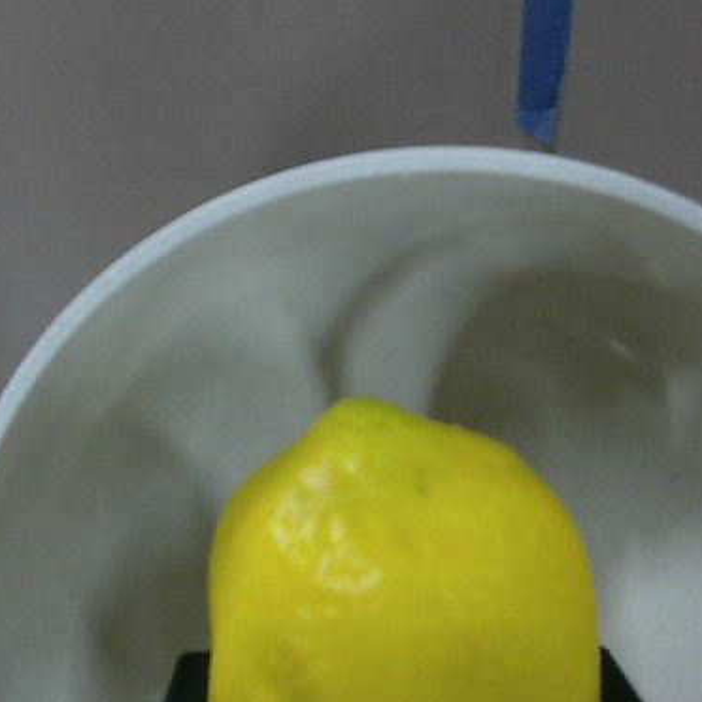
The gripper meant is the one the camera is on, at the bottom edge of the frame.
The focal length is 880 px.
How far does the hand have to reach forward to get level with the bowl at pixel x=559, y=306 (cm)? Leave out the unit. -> 2.4
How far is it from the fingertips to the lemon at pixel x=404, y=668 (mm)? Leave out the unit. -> 49
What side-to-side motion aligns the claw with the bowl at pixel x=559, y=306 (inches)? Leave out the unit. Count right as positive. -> 1.4
